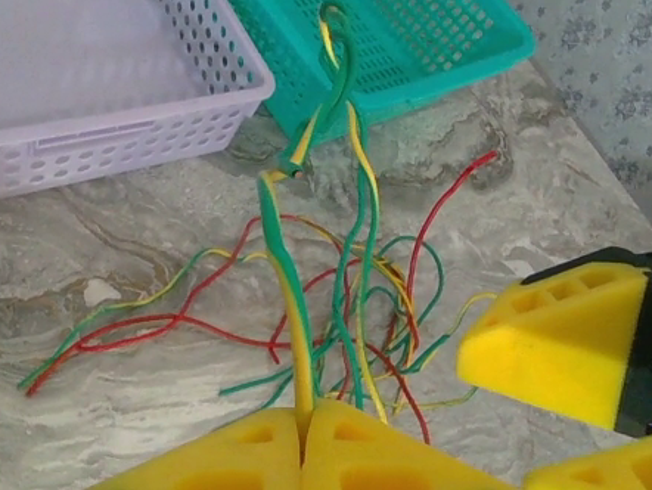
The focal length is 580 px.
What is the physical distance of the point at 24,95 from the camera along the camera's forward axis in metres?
0.39

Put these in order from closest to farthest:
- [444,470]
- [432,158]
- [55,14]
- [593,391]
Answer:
[444,470] → [593,391] → [55,14] → [432,158]

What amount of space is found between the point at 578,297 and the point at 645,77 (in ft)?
2.06

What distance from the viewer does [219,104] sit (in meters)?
0.36

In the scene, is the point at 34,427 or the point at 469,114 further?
the point at 469,114

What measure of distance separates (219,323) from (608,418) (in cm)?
24.3

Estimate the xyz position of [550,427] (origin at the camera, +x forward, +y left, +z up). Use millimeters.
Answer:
(459, -172, -140)

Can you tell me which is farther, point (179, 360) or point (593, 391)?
point (179, 360)

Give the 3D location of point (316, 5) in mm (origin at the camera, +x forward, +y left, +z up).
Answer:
(584, 10, 246)

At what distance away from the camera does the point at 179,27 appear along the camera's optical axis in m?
0.46

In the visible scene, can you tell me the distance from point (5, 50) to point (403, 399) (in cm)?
38.1

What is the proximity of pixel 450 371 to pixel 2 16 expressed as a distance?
430 millimetres

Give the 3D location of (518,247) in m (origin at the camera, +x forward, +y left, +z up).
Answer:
(0.544, -0.176, -0.001)

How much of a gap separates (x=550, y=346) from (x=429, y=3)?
46.9cm

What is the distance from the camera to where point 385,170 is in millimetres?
517

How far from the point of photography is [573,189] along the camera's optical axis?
2.051 feet

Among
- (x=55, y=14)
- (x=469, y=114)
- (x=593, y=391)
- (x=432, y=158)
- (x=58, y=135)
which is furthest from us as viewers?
(x=469, y=114)

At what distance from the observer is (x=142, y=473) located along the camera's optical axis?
2.73 inches

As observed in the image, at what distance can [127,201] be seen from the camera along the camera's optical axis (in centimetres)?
39.3

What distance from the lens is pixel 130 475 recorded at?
6.9cm

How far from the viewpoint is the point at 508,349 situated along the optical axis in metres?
0.19

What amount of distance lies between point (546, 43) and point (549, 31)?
0.01 m

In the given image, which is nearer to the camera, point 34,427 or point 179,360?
point 34,427
